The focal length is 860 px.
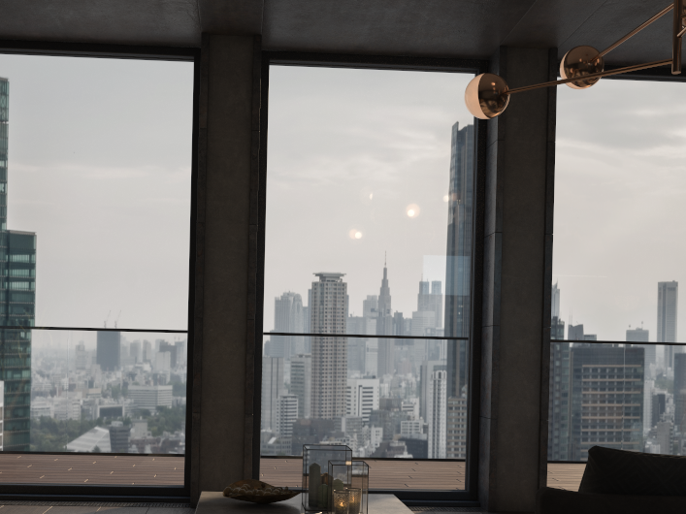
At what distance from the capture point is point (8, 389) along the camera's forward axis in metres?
5.45

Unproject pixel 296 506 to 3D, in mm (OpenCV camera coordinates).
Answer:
(-199, 1078, 3612)

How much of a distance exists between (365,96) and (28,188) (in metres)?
2.32

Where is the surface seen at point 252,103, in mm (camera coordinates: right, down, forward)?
(-576, -966, 5559)

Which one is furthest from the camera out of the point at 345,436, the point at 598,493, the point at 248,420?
the point at 345,436

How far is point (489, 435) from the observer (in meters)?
5.50

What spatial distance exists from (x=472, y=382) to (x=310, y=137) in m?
1.98

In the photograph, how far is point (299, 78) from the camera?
19.4 ft

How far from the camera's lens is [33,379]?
5.48m

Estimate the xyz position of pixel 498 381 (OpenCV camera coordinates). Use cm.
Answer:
(100, 80, 554)

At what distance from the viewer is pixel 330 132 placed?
19.4 ft

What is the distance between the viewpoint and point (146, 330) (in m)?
5.61

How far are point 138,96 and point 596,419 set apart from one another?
378 cm

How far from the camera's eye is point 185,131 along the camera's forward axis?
19.0 ft

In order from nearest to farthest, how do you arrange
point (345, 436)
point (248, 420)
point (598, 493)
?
point (598, 493) < point (248, 420) < point (345, 436)

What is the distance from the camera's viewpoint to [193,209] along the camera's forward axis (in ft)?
18.7

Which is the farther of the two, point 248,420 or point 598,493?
point 248,420

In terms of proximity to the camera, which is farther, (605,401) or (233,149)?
(605,401)

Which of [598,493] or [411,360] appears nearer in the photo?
[598,493]

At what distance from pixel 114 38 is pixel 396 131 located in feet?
6.39

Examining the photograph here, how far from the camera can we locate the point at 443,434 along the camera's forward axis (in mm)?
5758

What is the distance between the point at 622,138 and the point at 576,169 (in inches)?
15.1

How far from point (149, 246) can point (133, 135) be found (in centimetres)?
75
